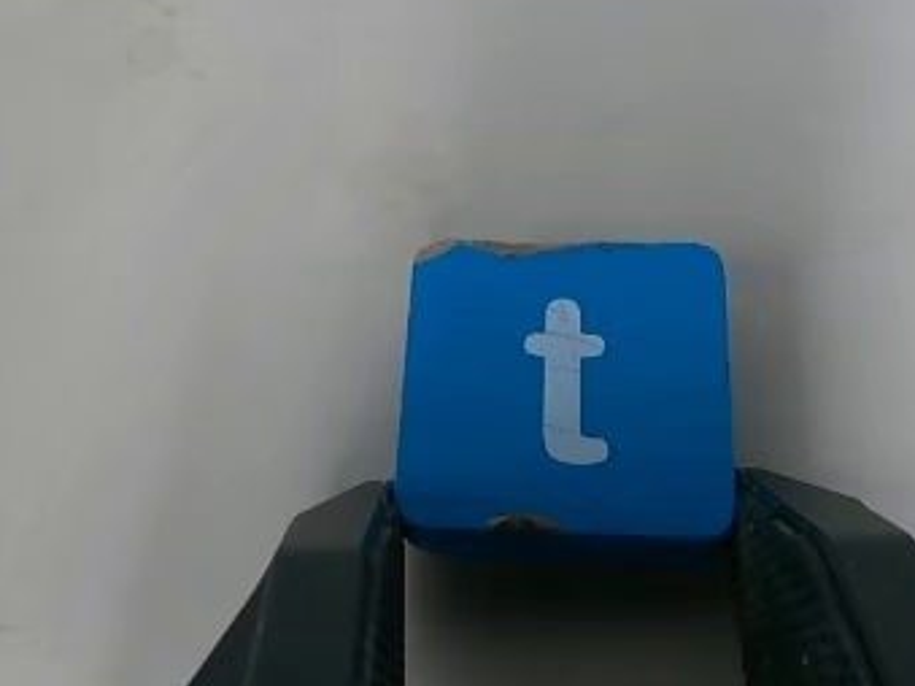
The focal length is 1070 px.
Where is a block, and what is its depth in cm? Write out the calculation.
Pixel: (565, 392)
Edges: (403, 397), (730, 397)
Size in the image = 730 − 403 = 327 px
Physical size ≈ 2.8 cm
Distance from the camera = focal length × physical size / size in the image = 1070 × 2.8 / 327 = 9.2 cm
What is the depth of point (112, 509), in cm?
10.8
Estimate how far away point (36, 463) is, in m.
0.11
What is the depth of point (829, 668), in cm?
7.0
